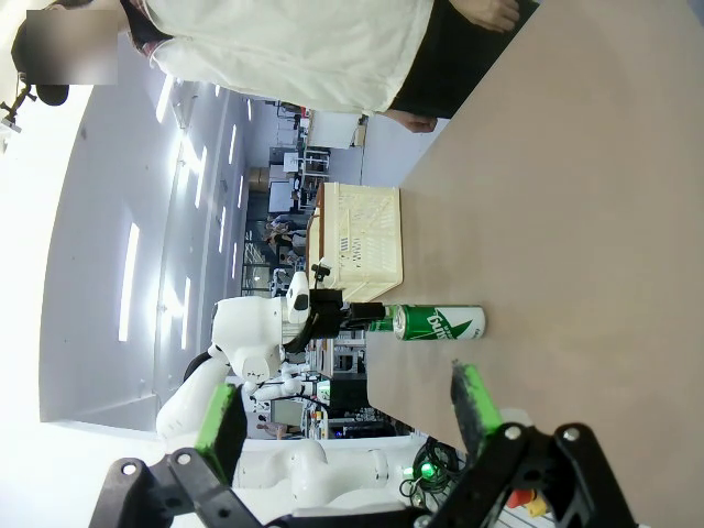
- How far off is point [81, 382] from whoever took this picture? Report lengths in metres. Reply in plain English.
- Point [81, 382] lies at roughly 2.1 metres from the camera.
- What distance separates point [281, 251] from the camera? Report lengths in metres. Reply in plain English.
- Seen from the camera, point [281, 251] lies at a depth of 4.9 metres.
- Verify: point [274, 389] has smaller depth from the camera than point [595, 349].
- nope
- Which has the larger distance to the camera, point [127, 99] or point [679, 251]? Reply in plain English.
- Measured from the camera, the farther of point [127, 99] and point [679, 251] is point [127, 99].
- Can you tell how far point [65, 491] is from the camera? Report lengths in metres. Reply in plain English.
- The depth at point [65, 491] is 1.3 metres.
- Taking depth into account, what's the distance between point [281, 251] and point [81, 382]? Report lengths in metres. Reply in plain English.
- Point [81, 382] lies at a distance from point [281, 251] of about 3.1 metres.
